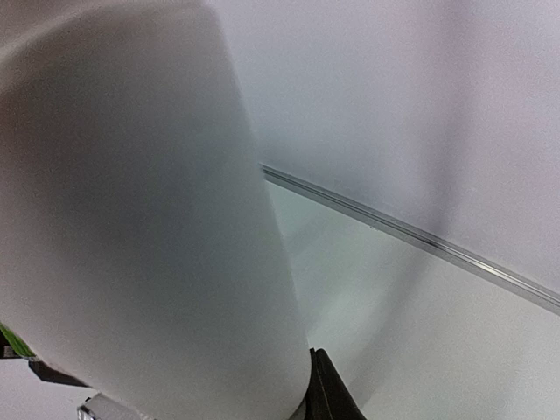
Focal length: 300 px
the spot at pixel (x=364, y=300) camera range	34 cm
estimated depth of the spot at pixel (x=309, y=207)	49 cm
lens-to-spot at pixel (x=449, y=52) distance	25 cm
the spot at pixel (x=467, y=220) depth from viewpoint	35 cm
